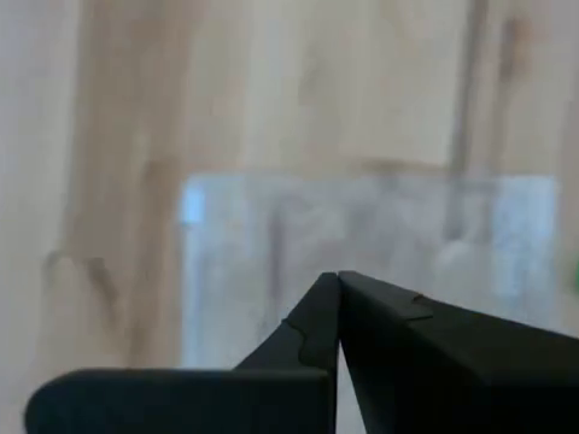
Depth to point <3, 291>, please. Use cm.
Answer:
Roughly 18.6 centimetres
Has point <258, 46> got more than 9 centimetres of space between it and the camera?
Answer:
Yes
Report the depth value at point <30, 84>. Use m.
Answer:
Roughly 0.183 metres
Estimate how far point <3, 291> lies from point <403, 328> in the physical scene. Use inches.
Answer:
Roughly 7.8 inches
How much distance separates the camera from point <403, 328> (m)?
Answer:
Roughly 0.063 metres
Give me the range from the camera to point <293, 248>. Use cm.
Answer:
Roughly 17.0 centimetres
